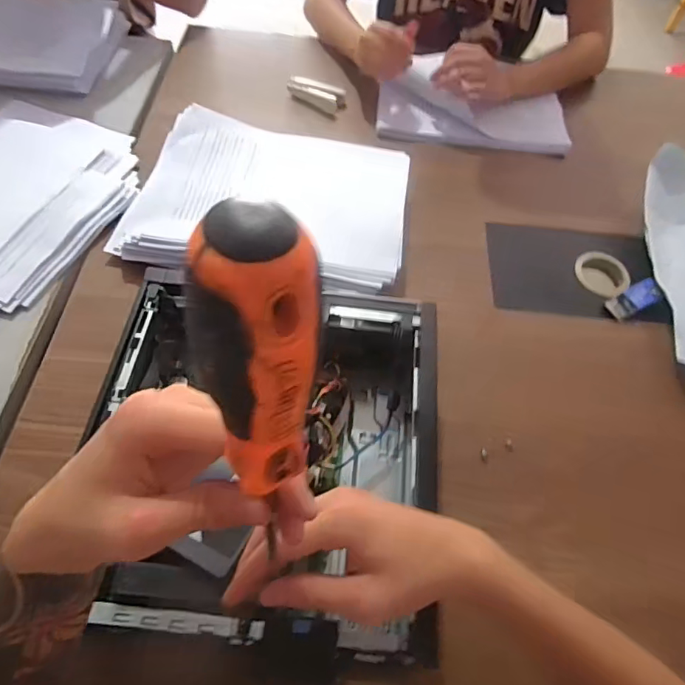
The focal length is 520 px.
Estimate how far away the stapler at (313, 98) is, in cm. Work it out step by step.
Edges: (287, 83), (346, 106)
Actual span ≈ 9.9 cm
Span in the image = √((346 − 287)² + (106 − 83)²) = 63 px
Distance = focal length × actual span ÷ span in the image = 520 × 9.9 ÷ 63 = 81.7 cm
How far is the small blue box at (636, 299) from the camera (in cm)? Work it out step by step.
Edges: (609, 315), (658, 286)
Actual span ≈ 7.3 cm
Span in the image = √((658 − 609)² + (315 − 286)²) = 57 px
Distance = focal length × actual span ÷ span in the image = 520 × 7.3 ÷ 57 = 66.6 cm
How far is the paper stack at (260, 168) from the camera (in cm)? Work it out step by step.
Edges: (120, 218), (401, 265)
Actual span ≈ 35.0 cm
Span in the image = √((401 − 120)² + (265 − 218)²) = 285 px
Distance = focal length × actual span ÷ span in the image = 520 × 35.0 ÷ 285 = 63.9 cm
